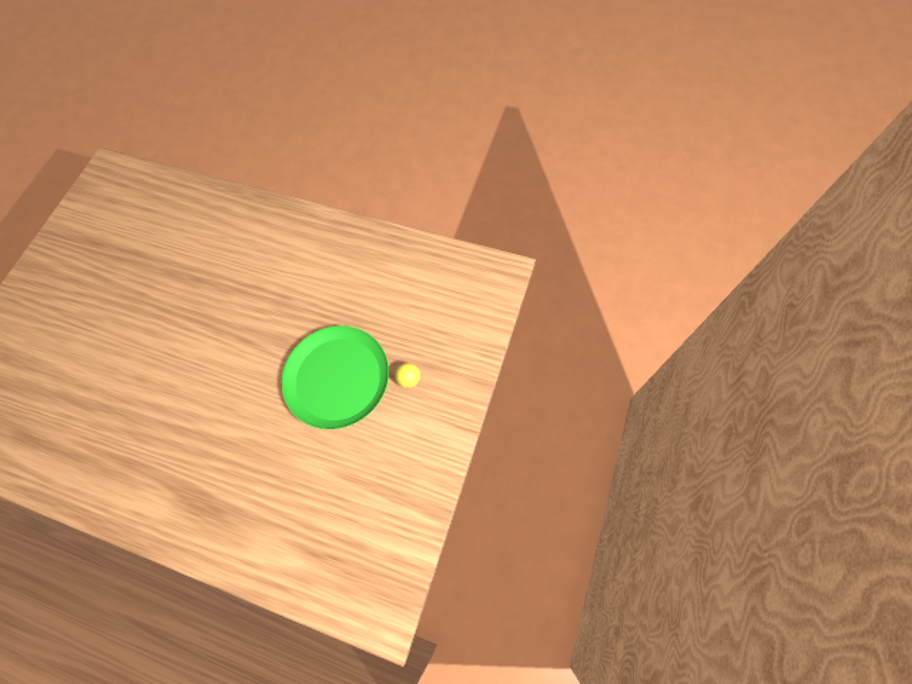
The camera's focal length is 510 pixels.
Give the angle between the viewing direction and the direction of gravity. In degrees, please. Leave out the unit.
22
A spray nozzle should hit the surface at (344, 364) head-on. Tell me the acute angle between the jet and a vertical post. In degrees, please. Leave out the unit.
0
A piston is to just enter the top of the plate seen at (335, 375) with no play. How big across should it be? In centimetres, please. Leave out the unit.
19.6
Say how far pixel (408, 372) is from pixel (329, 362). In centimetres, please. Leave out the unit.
16.5
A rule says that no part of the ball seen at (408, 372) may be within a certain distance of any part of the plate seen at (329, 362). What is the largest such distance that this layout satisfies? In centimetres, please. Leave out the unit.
1.2
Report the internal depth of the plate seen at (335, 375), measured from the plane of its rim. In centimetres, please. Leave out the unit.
1.7
